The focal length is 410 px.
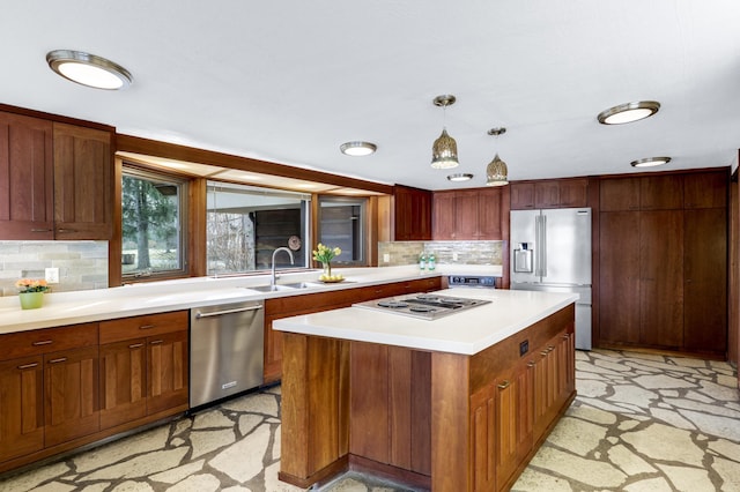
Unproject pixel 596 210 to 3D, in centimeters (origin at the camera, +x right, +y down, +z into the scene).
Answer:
(286, -45, 518)

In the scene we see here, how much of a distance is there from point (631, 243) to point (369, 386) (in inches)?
170

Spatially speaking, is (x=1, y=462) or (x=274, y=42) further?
(x=1, y=462)

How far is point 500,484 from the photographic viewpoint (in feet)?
6.56

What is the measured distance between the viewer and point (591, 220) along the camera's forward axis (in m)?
5.16

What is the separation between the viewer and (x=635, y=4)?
146 centimetres

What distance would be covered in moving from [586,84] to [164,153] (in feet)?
10.0

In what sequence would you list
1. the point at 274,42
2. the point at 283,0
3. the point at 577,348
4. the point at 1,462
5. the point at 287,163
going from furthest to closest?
the point at 577,348 > the point at 287,163 > the point at 1,462 > the point at 274,42 > the point at 283,0

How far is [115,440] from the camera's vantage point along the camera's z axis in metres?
2.69

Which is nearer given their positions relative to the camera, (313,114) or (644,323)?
(313,114)

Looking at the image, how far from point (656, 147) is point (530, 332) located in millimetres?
2506

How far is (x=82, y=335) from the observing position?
2479mm

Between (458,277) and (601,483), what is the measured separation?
380 cm

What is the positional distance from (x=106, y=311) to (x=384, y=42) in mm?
2308

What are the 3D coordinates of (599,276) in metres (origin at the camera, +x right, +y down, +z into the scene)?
(2.90, 0.39, 5.17)

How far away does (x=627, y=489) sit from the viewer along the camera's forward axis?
218 centimetres

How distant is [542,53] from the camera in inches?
72.5

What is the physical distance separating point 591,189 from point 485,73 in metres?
3.86

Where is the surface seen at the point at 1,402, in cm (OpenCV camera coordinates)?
(-198, 84, 220)

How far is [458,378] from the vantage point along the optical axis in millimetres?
1701

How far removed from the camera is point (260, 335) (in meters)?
3.55

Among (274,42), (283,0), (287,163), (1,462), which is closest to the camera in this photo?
(283,0)
